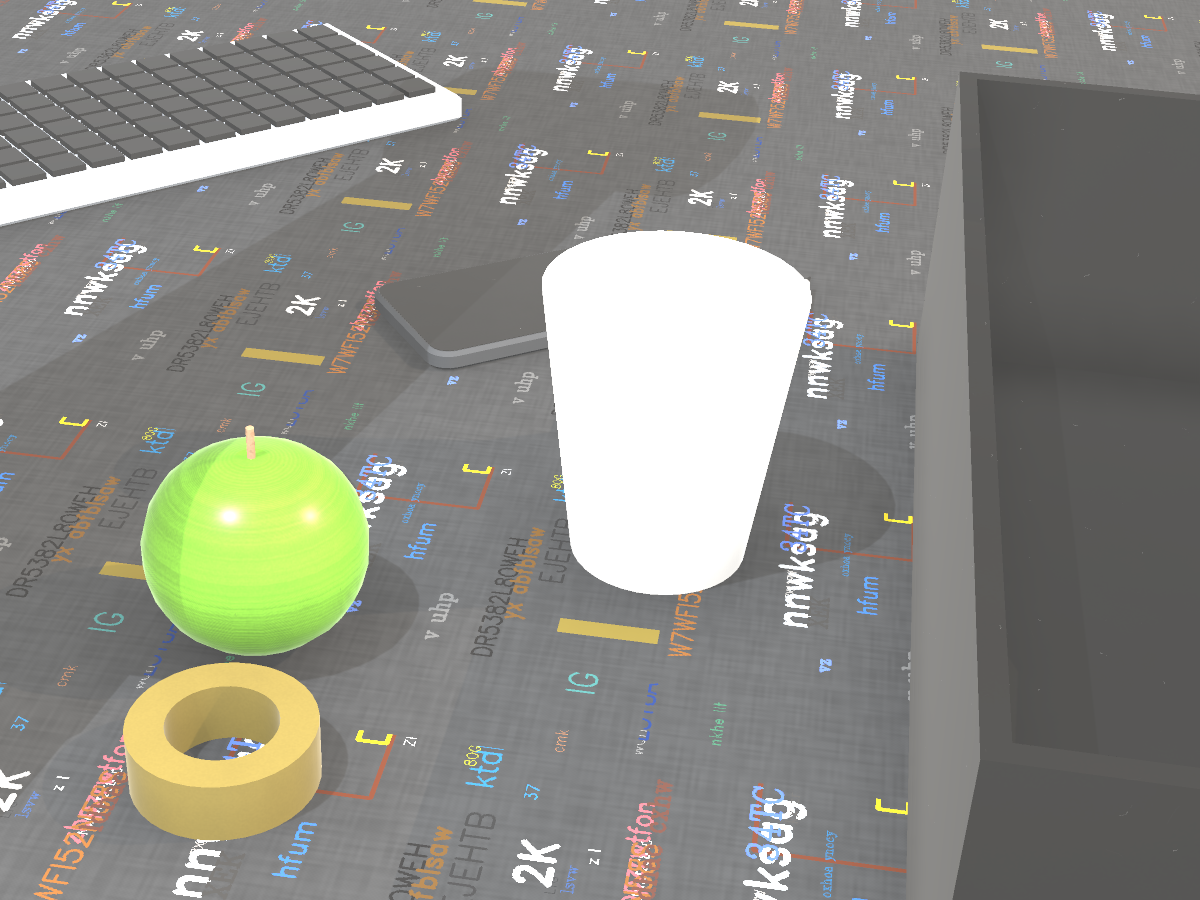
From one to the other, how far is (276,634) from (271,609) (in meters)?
0.011

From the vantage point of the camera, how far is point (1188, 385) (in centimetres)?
75.0

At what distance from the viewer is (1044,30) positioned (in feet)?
3.707

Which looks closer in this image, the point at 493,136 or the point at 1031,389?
the point at 1031,389

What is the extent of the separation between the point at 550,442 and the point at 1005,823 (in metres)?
0.343

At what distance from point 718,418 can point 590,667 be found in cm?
8.7

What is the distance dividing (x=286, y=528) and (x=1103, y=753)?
0.817 ft

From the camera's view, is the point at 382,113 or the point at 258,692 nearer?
the point at 258,692

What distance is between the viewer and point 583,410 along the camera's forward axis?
22.99 inches

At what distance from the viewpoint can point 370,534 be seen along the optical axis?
639mm

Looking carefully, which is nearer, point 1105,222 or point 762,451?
point 762,451

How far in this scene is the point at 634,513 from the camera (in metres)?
0.597

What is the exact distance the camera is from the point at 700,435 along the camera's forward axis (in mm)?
576

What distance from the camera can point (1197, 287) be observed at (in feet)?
2.400

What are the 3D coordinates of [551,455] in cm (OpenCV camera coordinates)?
(-1.8, 0.2, 68.8)

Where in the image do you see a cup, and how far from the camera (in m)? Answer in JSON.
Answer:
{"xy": [668, 410], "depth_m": 0.569}

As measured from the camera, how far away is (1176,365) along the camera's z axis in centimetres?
75.0

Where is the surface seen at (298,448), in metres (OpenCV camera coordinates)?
(-0.091, 0.000, 0.570)
